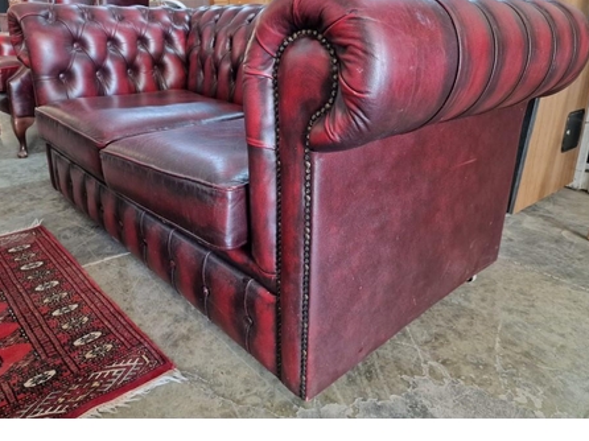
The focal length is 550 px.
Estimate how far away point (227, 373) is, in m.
1.407
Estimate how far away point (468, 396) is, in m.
1.345
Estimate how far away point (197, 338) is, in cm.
151.9
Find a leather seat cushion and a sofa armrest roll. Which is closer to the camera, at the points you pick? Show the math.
Leather seat cushion: at (123, 119), depth ≈ 184.5 cm
Sofa armrest roll: at (415, 54), depth ≈ 101.8 cm
Compare the depths: 101.8 < 184.5
Closer: sofa armrest roll
